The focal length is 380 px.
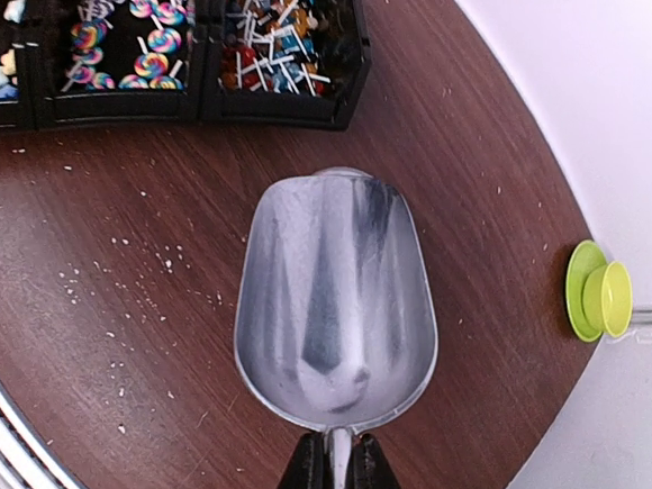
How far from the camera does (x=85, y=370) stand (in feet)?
0.824

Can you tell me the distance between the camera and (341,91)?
0.933 feet

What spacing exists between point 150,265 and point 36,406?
0.159 m

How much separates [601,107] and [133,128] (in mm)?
571

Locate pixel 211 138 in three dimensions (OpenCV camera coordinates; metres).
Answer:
(-0.099, -0.092, 0.313)

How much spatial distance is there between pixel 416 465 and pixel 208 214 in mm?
328

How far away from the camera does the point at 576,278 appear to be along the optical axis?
47.6 cm

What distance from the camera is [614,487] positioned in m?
0.333

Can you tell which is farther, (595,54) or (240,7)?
(595,54)

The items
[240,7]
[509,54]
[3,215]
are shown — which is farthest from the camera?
[509,54]

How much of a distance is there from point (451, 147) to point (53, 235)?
412 mm

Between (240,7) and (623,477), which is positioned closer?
(240,7)

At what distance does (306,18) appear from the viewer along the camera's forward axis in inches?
12.28

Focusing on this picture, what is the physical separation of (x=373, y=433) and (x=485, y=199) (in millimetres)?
291

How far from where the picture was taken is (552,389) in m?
0.446

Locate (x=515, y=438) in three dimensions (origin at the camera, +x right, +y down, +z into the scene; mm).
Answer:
(246, 254, 410)

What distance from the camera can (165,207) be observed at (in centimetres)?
29.3

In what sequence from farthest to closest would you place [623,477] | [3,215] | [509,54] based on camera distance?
[509,54] > [623,477] > [3,215]

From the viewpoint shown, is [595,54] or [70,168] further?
[595,54]

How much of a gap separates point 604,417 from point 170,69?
718mm

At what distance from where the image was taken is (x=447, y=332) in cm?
38.3

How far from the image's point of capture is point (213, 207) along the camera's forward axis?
12.12 inches

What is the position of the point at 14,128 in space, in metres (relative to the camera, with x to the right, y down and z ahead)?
(-0.224, -0.083, 0.201)
